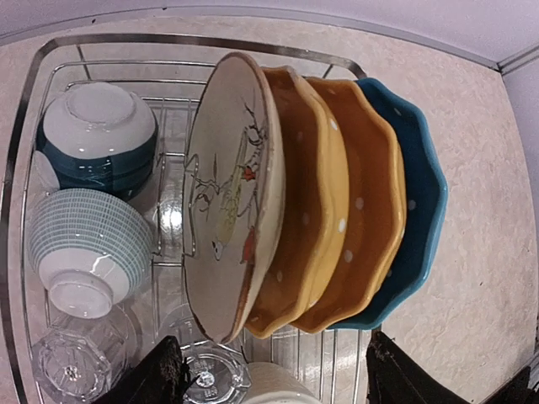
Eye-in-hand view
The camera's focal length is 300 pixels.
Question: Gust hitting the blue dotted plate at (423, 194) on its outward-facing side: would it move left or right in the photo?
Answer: left

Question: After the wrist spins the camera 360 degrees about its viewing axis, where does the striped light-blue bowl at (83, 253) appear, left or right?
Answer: left

